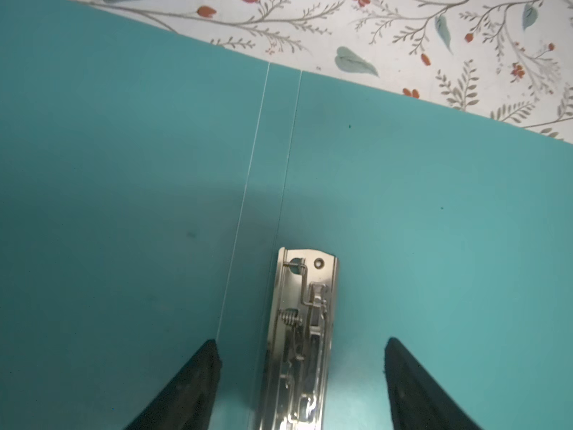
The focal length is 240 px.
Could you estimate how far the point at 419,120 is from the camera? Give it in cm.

15.9 cm

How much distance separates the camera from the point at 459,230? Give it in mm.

147 mm

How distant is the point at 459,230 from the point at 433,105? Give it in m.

0.083 m

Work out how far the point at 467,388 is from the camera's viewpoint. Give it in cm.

12.8 cm

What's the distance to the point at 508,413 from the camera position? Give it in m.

0.129 m

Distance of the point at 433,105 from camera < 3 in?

no

